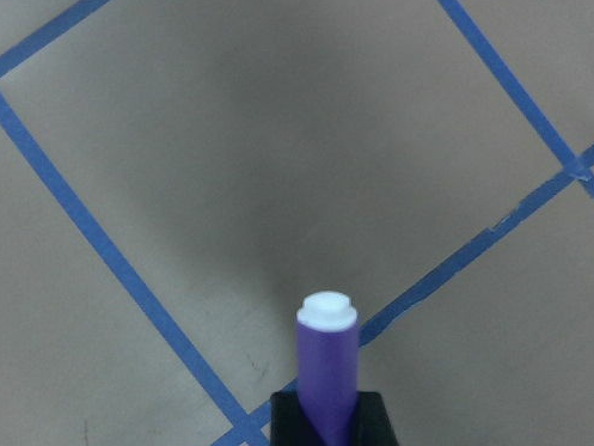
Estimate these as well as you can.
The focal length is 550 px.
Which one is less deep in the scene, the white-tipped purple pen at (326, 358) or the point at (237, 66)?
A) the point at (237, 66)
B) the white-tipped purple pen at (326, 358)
B)
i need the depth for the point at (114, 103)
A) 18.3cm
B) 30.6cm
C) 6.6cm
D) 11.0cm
B)
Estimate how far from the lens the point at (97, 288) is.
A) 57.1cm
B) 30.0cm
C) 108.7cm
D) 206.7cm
B)
